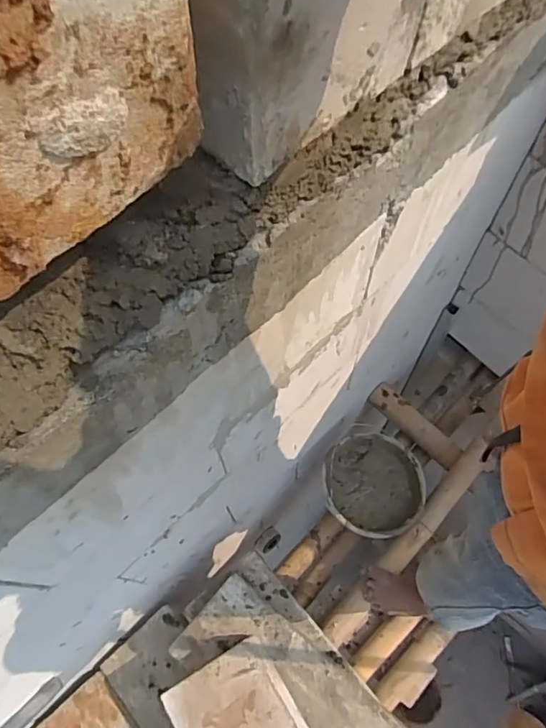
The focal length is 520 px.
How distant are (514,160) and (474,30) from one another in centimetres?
53.8

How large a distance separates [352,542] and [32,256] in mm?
1255

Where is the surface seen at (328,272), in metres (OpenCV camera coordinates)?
(0.071, -0.103, 0.652)

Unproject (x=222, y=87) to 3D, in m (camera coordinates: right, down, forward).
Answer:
(-0.034, -0.188, 0.395)

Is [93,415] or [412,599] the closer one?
[93,415]

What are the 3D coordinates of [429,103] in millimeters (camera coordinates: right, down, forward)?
(165, -261, 571)

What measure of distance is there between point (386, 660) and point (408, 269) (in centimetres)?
92.3

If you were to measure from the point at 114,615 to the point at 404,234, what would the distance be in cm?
90.1

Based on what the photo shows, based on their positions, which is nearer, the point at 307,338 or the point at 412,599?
the point at 307,338

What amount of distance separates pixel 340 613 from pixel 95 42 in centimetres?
122.9

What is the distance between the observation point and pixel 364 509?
1283 mm

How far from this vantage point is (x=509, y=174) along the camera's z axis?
106.7 centimetres

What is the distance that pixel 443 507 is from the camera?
128.3 centimetres

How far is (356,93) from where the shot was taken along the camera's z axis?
479 mm

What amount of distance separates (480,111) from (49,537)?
0.734 meters

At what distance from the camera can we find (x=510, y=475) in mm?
511

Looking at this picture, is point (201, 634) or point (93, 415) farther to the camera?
point (201, 634)

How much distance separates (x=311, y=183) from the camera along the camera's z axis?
1.651ft

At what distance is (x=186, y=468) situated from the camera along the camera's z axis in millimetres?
748

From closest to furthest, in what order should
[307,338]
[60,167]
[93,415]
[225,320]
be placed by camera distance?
[60,167]
[93,415]
[225,320]
[307,338]

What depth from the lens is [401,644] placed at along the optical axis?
1.189 m

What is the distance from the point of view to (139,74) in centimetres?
29.9

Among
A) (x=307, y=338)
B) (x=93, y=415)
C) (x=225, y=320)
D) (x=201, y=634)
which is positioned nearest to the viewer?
(x=93, y=415)
